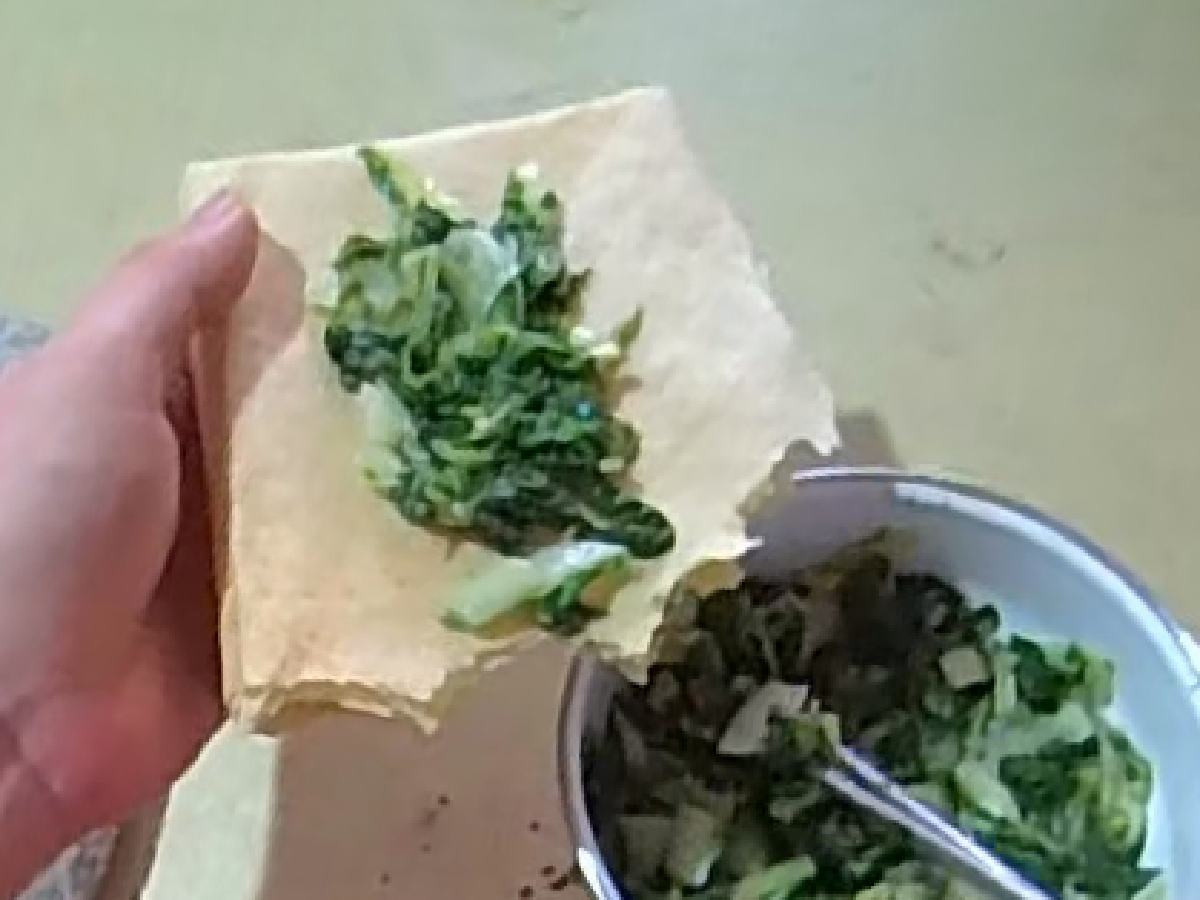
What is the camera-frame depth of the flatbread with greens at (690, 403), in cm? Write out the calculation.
Edges: (201, 415), (837, 415)
Actual size across the view ~ 13.2 cm
Size in pixels = 837 - 201 = 636 px
Focal length ~ 1630 px
Depth = focal length * actual size / size in pixels = 1630 * 13.2 / 636 = 33.8 cm
